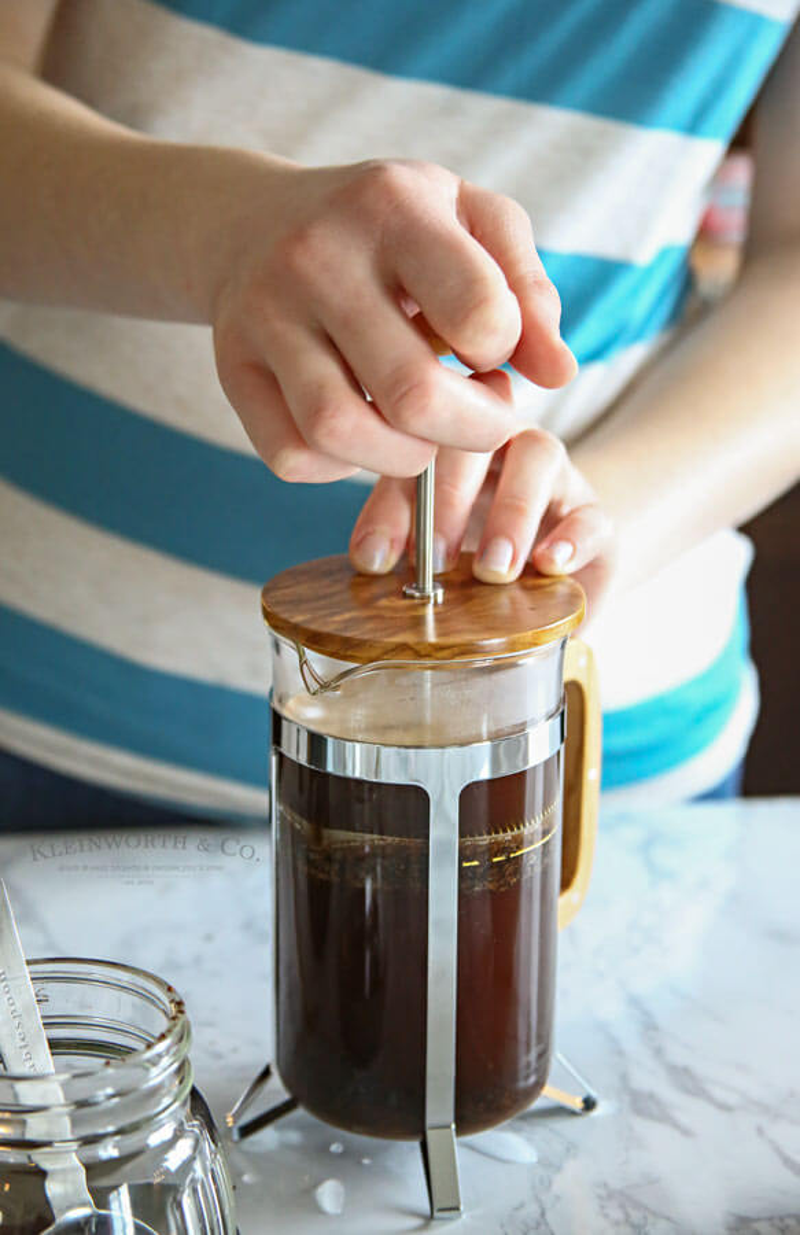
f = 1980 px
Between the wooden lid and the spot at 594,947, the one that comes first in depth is the wooden lid.
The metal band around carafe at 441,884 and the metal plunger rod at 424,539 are 119 mm apart.
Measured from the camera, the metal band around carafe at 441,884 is 654 mm away.
